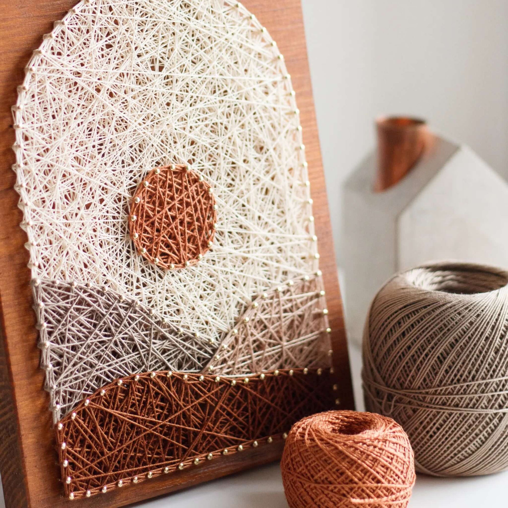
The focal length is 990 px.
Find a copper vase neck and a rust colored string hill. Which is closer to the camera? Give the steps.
Copper vase neck: pixel (398, 148), depth ≈ 64.4 cm
Rust colored string hill: pixel (178, 423), depth ≈ 49.1 cm
Depths: 49.1 < 64.4
Closer to the camera: rust colored string hill
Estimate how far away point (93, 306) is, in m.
0.47
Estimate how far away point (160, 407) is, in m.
0.49
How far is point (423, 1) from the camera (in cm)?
75.5
